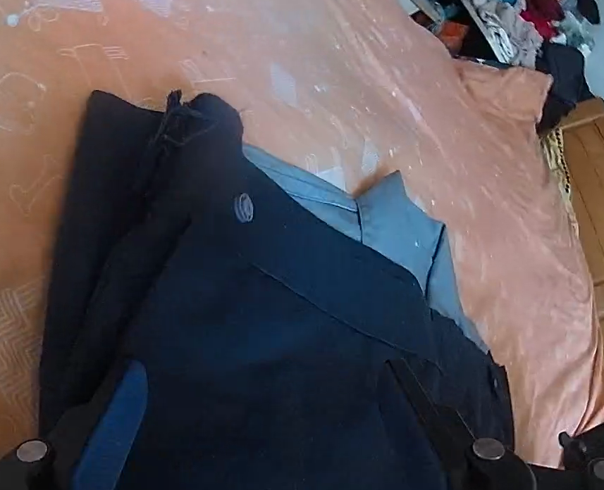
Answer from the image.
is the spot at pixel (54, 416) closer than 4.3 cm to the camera no
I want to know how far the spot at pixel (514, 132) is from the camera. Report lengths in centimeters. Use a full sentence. The spot at pixel (514, 132) is at a depth of 116.6 cm.
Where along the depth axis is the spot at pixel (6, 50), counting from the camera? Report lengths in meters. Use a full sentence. The spot at pixel (6, 50) has a depth from the camera of 0.124 m.
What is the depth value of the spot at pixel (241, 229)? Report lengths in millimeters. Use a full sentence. The spot at pixel (241, 229) sits 183 mm from the camera.
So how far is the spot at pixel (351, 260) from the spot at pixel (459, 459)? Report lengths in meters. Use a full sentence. The segment joining the spot at pixel (351, 260) and the spot at pixel (459, 459) has a length of 0.182 m.
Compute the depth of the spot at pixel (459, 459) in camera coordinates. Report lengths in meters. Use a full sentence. The distance from the camera to the spot at pixel (459, 459) is 0.074 m.
